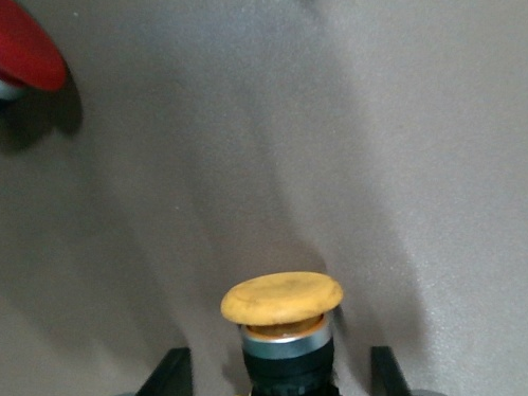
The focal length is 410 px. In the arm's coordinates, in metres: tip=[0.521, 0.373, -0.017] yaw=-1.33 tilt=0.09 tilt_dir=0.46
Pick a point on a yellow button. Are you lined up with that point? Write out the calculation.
Yellow button: pixel (283, 356)
Where the gripper would land: (280, 362)
Gap right in the image ≈ 0.004 m
Gap up in the image ≈ 0.020 m
Image right, in the arm's axes = (cos(yaw), sin(yaw)) = (cos(-1.33), sin(-1.33)) = (0.238, -0.971)
Image up, in the arm's axes = (-sin(yaw), cos(yaw)) = (0.971, 0.238)
Move = gap right × image right + gap up × image up = 0.004 × (0.238, -0.971) + 0.020 × (0.971, 0.238) = (0.020, 0.001) m
Goal = tip + move = (0.521, 0.373) + (0.020, 0.001) = (0.541, 0.374) m
Length of the move = √(0.020² + 0.001²) = 0.02002 m
Lined up (within 0.02 m)? 0.02002 ≥ 0.02, so no
